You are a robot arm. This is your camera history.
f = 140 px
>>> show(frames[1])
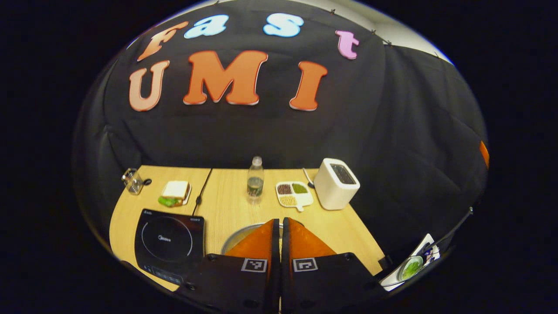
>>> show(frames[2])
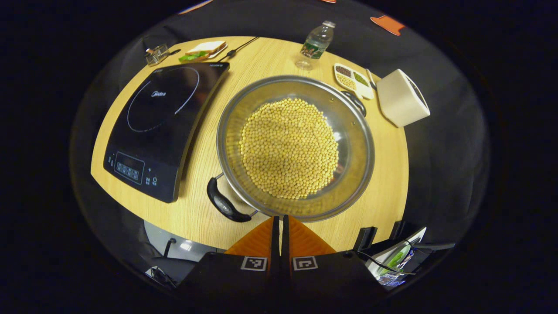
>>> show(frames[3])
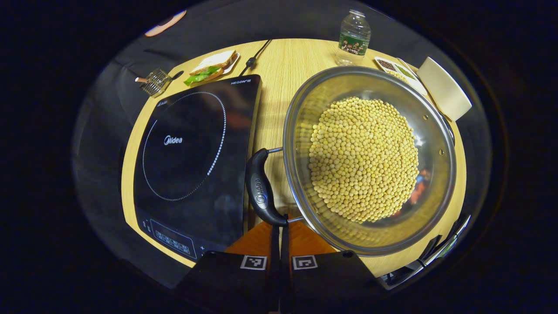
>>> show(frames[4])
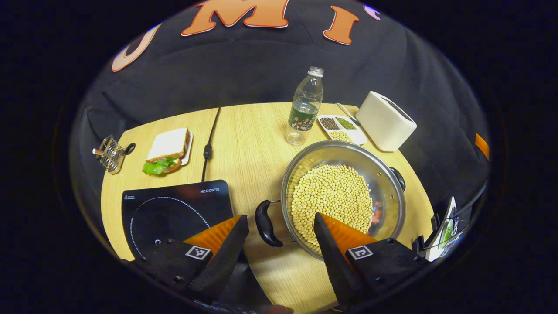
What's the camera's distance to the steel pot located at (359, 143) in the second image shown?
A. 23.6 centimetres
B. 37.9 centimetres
A
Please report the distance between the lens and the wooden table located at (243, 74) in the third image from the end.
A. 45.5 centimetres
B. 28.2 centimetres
B
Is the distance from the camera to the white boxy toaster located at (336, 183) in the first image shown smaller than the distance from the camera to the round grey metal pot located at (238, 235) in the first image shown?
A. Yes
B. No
B
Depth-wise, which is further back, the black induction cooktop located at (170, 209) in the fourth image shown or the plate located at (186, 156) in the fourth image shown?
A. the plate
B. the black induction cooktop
A
